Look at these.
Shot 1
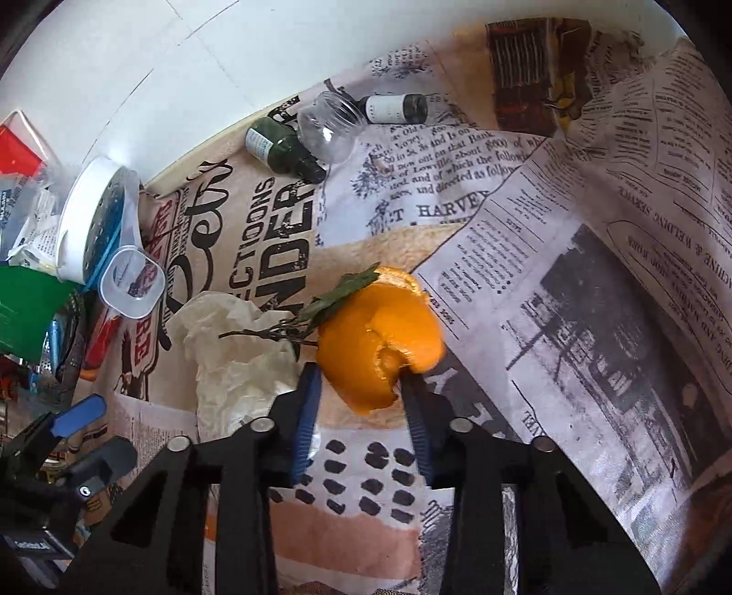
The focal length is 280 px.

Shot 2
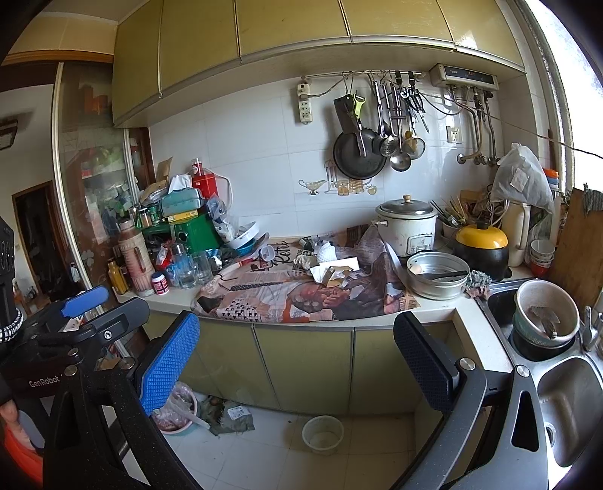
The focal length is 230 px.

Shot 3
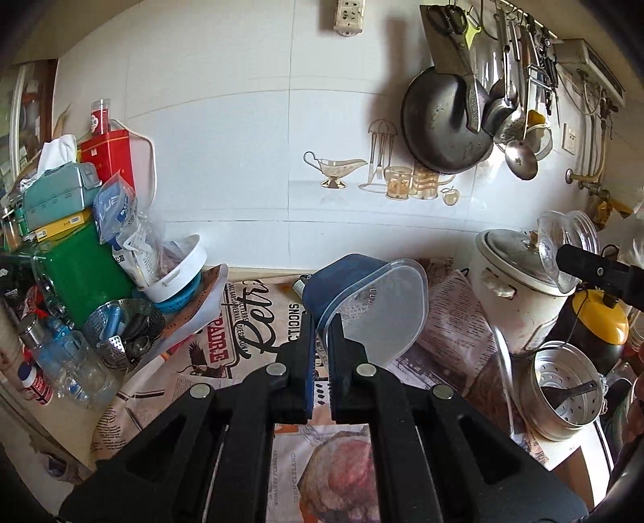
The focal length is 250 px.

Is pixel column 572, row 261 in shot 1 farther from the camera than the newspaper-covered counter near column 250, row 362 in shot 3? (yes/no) No
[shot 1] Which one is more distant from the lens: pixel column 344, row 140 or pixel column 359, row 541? pixel column 344, row 140
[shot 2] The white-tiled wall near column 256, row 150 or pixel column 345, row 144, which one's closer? pixel column 345, row 144
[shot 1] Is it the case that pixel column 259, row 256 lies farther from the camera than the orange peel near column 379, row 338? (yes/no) Yes
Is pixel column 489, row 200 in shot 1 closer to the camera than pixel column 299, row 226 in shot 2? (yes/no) Yes
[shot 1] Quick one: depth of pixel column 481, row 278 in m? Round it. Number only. 0.13
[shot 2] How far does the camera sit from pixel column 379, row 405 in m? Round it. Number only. 0.81
